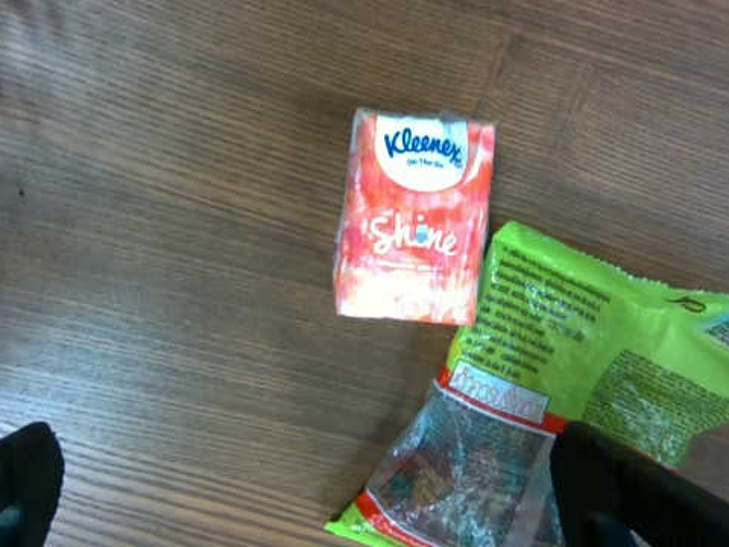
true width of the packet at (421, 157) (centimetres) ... 5
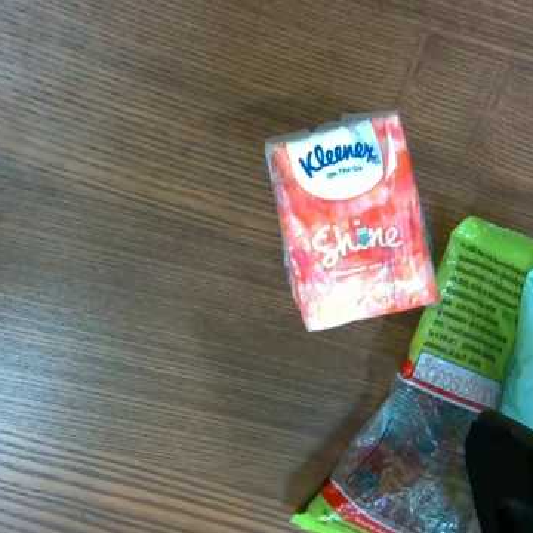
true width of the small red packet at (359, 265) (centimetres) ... 5
